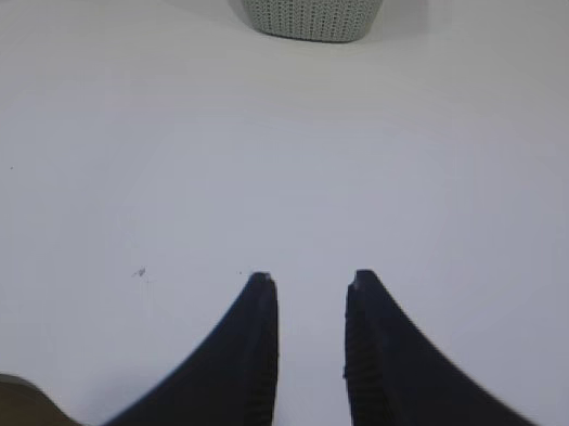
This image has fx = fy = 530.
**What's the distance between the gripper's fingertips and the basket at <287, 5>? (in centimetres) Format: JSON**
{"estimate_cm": 40}

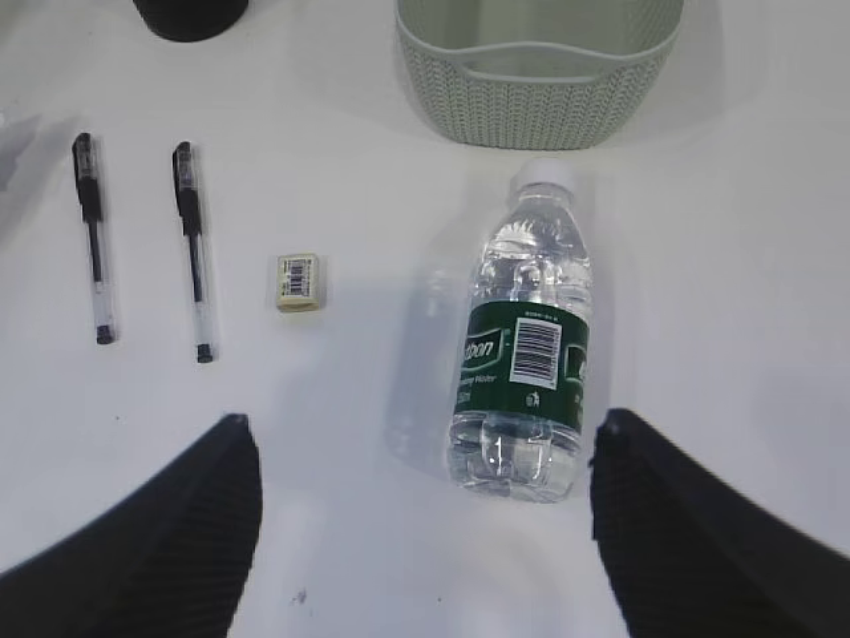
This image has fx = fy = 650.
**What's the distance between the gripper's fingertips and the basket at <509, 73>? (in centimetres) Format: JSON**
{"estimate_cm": 26}

